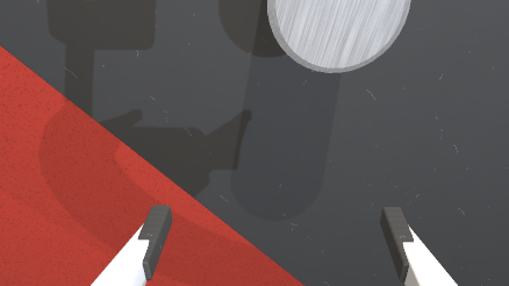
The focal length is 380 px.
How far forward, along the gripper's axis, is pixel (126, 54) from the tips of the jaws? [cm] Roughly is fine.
Roughly 20 centimeters.

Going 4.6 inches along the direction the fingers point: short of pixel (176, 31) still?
yes

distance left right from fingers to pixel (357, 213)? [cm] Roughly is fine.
Estimate: 8 centimeters to the right.

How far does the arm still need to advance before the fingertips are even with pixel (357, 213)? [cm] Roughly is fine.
Approx. 21 centimeters.

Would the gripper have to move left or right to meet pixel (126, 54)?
Left, as far as I can tell.

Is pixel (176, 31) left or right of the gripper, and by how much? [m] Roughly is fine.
Should be 0.08 meters to the left.

